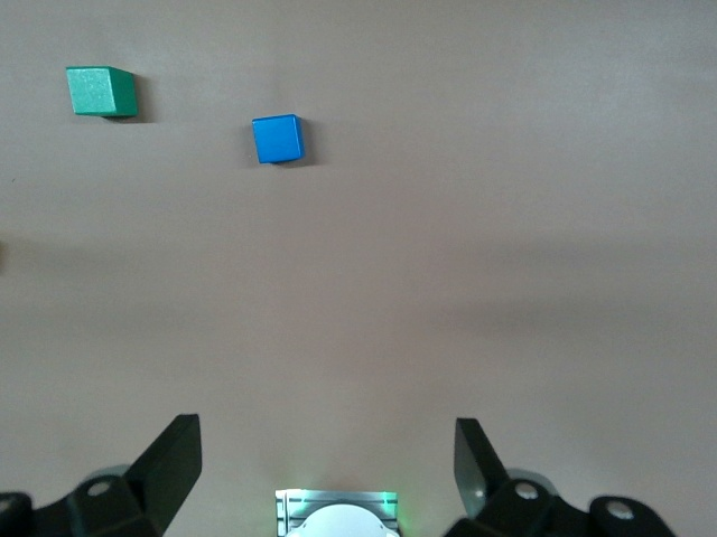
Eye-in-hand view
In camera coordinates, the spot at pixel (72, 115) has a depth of 0.528 meters.
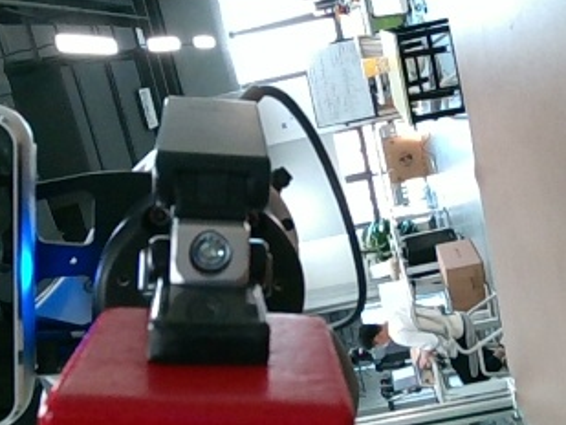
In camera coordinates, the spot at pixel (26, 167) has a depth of 0.256 meters.
